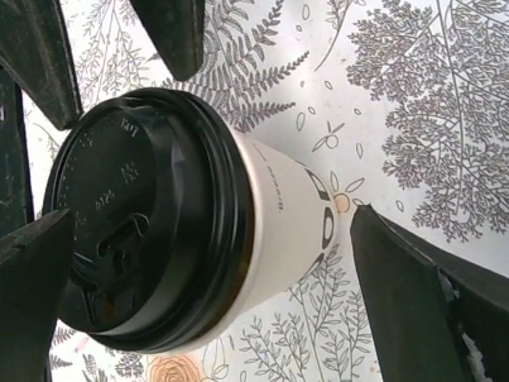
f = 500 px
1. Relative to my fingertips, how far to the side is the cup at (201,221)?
3 millimeters left, more or less.
